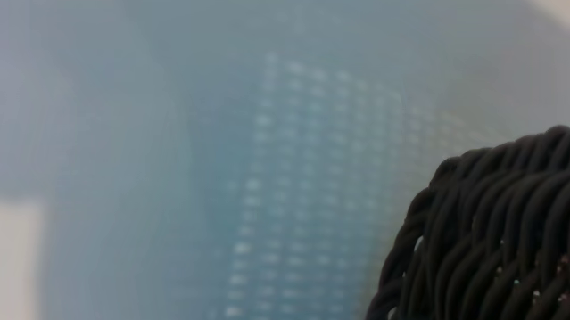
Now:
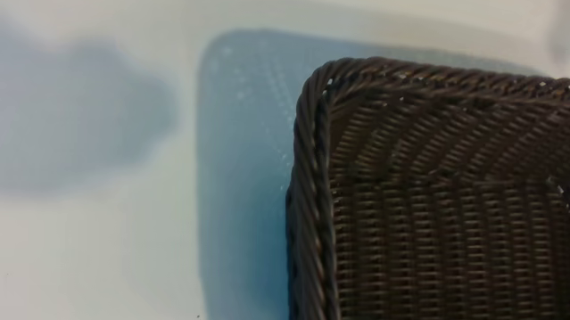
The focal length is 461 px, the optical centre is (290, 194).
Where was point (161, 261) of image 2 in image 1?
out of view
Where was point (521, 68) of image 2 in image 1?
out of view
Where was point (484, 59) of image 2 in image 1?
out of view
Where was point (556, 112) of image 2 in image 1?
out of view
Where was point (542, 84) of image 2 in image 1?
out of view
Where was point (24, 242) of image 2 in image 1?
out of view
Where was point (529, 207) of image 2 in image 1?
out of view
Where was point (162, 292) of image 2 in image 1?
out of view
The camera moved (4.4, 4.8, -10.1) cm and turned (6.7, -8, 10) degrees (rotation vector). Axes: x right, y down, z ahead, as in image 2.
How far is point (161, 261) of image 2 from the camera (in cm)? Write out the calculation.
Match in image 1: out of view, so can't triangulate
Depth ≈ 18.7 cm
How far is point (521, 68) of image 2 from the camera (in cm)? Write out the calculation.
Match in image 1: out of view, so can't triangulate
Depth ≈ 27.7 cm
